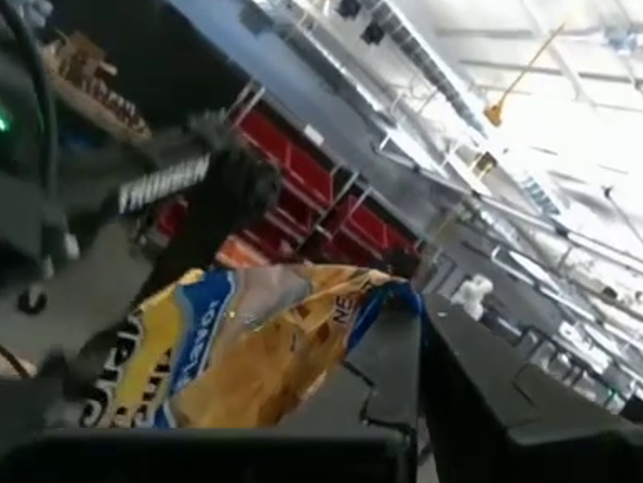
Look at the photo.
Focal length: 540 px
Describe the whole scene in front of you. My dark gripper is holding a shiny, crinkled packet in yellow, orange and blue. Behind it, tilted by the camera angle, is a large indoor space with red panels, a grey wall and a bright white ceiling with beams and ducts. Dark equipment with a white-lettered label is on the left.
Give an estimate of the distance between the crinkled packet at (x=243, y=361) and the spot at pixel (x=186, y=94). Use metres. Roughly 4.42 metres.
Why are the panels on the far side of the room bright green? They aren't green; they're red.
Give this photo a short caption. Gripper holding a crinkled snack-style packet
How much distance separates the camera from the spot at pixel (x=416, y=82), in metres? Depth: 5.04 metres.
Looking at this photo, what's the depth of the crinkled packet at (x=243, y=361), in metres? Around 0.12 metres.
